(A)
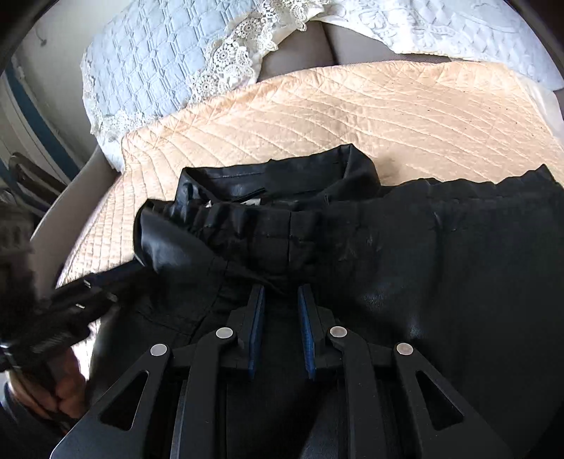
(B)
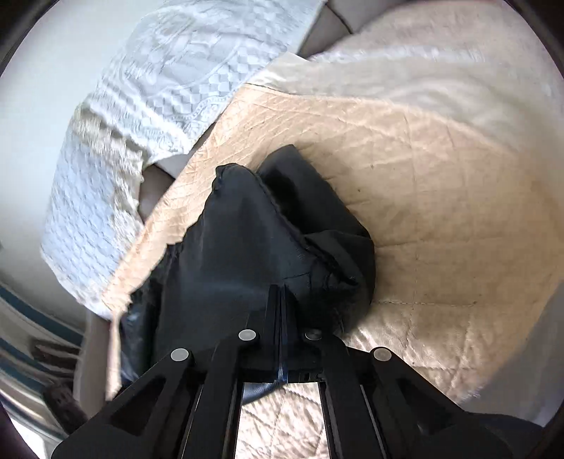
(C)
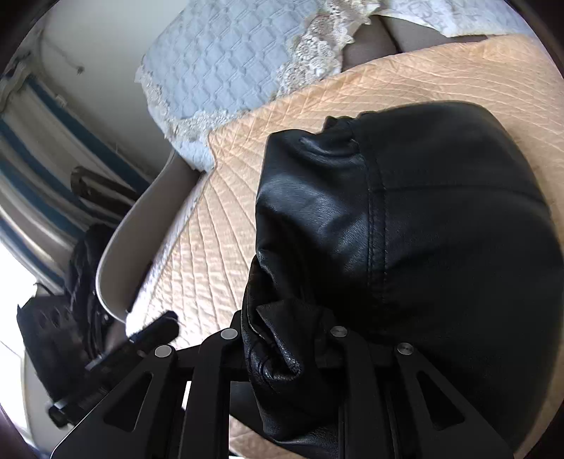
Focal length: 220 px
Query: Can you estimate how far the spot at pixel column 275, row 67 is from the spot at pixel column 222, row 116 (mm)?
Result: 205 mm
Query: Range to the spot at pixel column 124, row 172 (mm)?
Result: 1067 mm
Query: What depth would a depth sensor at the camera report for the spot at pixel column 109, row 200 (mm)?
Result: 821 mm
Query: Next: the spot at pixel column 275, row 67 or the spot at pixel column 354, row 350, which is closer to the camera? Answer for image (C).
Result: the spot at pixel column 354, row 350
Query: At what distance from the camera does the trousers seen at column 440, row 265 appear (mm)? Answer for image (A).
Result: 86 mm
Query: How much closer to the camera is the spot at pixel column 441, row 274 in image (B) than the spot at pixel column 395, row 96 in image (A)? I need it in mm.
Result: 138 mm
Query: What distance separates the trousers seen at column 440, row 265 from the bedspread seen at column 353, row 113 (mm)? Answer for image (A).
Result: 243 mm
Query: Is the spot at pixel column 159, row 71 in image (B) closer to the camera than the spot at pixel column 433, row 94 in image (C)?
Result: nope
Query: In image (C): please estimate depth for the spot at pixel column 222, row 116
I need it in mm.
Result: 501 mm
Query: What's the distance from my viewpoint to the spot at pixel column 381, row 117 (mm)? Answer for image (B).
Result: 165 mm
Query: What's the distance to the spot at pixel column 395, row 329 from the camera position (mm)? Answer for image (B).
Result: 99 mm
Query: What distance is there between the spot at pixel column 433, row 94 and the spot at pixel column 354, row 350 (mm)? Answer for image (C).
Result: 363 mm
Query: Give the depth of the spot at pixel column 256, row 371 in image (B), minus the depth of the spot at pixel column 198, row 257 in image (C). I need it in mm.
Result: -261 mm
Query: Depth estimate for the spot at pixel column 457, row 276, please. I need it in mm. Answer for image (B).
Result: 87 mm
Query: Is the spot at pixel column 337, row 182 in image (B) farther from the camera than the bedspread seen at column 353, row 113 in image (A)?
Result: nope
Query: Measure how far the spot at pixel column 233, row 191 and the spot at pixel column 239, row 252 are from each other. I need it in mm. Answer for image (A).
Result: 90 mm
